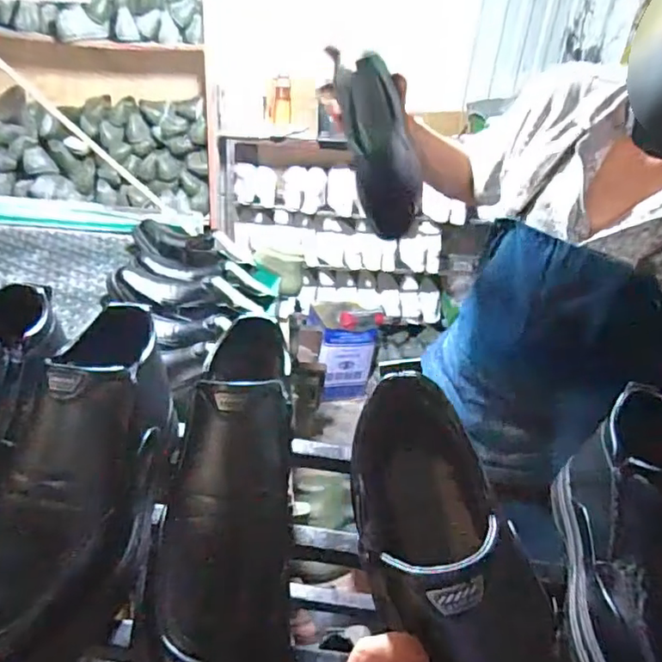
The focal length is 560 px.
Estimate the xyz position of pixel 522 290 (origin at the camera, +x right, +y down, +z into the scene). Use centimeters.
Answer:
(28.0, -6.0, 82.0)

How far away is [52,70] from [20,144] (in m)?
0.39

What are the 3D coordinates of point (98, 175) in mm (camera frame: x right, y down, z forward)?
(-843, -562, 2030)

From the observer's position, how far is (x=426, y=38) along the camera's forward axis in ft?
7.31

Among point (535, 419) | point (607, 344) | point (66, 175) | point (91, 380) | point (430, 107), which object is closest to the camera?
point (91, 380)

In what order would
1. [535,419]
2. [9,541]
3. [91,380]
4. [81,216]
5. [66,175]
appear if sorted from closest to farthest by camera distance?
1. [9,541]
2. [91,380]
3. [535,419]
4. [81,216]
5. [66,175]

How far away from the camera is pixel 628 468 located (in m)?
0.41

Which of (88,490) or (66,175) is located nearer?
(88,490)

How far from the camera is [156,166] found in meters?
2.01

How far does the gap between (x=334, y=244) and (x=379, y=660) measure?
7.021 feet

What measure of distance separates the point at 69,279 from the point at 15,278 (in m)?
0.11

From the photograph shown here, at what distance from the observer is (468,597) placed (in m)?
0.24

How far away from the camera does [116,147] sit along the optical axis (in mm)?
1962

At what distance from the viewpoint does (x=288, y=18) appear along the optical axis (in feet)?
6.77

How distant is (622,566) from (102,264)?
115.7 cm

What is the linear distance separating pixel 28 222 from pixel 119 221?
221mm

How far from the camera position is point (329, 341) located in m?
2.21

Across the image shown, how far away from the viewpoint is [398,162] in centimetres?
81.8

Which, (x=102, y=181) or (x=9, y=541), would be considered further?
(x=102, y=181)

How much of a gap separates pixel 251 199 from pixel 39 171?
74.7 centimetres

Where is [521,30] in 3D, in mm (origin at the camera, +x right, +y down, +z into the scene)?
(739, -1166, 2174)

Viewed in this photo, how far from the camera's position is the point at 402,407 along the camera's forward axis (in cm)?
31.7

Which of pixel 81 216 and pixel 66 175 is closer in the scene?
pixel 81 216
